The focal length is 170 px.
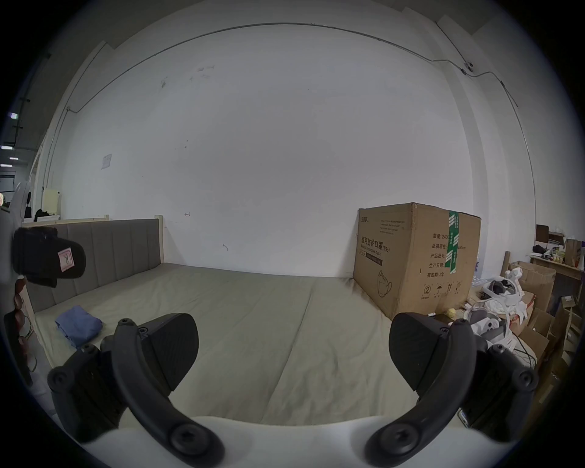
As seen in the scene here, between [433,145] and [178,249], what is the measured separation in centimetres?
235.8

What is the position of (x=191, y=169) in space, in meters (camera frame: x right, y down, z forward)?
(-0.779, -0.497, 1.127)

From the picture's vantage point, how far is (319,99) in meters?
1.081

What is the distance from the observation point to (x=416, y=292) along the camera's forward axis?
57.9 centimetres

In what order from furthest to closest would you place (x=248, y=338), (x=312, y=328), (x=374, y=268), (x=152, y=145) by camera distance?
(x=152, y=145), (x=374, y=268), (x=312, y=328), (x=248, y=338)

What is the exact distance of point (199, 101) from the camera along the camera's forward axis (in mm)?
1067

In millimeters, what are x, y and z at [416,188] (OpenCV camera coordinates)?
(997, -373, 1133)

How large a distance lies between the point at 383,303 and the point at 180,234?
4.671ft

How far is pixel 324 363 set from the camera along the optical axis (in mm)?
393

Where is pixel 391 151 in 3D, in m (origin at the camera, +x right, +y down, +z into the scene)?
(0.778, -0.651, 1.111)

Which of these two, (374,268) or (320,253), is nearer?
(374,268)

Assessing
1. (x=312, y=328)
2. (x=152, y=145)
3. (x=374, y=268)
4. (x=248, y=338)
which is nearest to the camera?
(x=248, y=338)

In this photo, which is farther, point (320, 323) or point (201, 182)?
point (201, 182)

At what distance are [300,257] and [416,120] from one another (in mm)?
1598

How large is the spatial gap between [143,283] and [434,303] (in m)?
1.507

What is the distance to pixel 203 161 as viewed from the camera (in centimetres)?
112.4

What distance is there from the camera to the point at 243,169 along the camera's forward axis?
44.80 inches

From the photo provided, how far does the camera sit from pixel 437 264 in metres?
0.565

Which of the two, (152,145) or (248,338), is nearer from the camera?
(248,338)

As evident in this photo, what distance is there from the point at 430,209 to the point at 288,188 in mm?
870

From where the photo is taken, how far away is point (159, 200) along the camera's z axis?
1.140 m

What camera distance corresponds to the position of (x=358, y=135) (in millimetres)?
1107

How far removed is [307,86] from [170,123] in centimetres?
123.1
